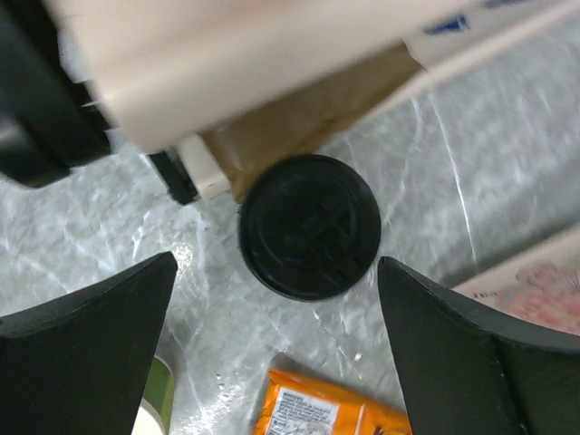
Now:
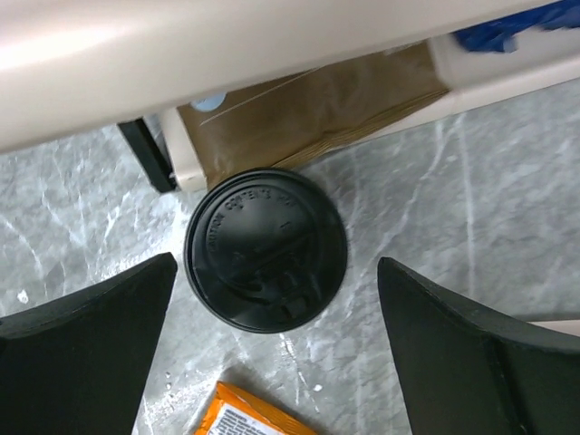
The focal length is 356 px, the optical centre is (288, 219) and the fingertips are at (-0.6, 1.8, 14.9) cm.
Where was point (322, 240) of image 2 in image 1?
[358, 209]
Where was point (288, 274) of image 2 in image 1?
[336, 242]
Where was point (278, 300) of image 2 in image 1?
[331, 267]
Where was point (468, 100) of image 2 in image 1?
[435, 75]
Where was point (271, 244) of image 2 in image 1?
[315, 220]
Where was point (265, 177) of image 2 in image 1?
[298, 164]
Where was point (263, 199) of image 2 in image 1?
[301, 183]
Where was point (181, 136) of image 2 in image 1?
[196, 148]
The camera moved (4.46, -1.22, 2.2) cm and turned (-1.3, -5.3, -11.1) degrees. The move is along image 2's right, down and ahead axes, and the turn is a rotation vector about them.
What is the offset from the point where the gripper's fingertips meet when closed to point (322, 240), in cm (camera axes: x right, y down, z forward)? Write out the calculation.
Match in image 1: (358, 209)
Lens distortion: small
With the camera's turn undone = (358, 209) rotated by (1.3, 5.3, 11.1) degrees = (394, 218)
Parallax in x = 394 - 322 = 72 px
Pixels from centre = 394 - 288 = 106 px
Depth = (focal length · move right - pixels from centre · move ahead) / parallax = (356 · 4.46 - 106 · 2.2) / 72 = (1587.76 - 233.2) / 72 = 1354.56 / 72 = 18.8 cm
Right of the camera = (x - centre x) · depth / focal length = (322 - 288) · 18.8 / 356 = 1.8 cm
Down from the camera = (y - centre y) · depth / focal length = (240 - 219) · 18.8 / 356 = 1.1 cm
Offset = (right, down, depth) - fingertips = (1.8, 1.1, 18.8) - (-0.6, 1.8, 14.9) = (2.4, -0.7, 3.9) cm
Between the fingers? no
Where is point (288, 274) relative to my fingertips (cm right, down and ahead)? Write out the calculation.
Match in image 1: (336, 242)
Lens distortion: small
With the camera's turn undone = (336, 242) rotated by (1.3, 5.3, 11.1) degrees = (365, 246)
Parallax in x = 365 - 288 = 77 px
Pixels from centre = 365 - 288 = 77 px
Depth = (focal length · move right - pixels from centre · move ahead) / parallax = (356 · 4.46 - 77 · 2.2) / 77 = (1587.76 - 169.4) / 77 = 1418.36 / 77 = 18.4 cm
Right of the camera = (x - centre x) · depth / focal length = (288 - 288) · 18.4 / 356 = 0.0 cm
Down from the camera = (y - centre y) · depth / focal length = (274 - 219) · 18.4 / 356 = 2.8 cm
Offset = (right, down, depth) - fingertips = (0.0, 2.8, 18.4) - (-0.6, 1.8, 14.9) = (0.6, 1.0, 3.5) cm
Between the fingers? no
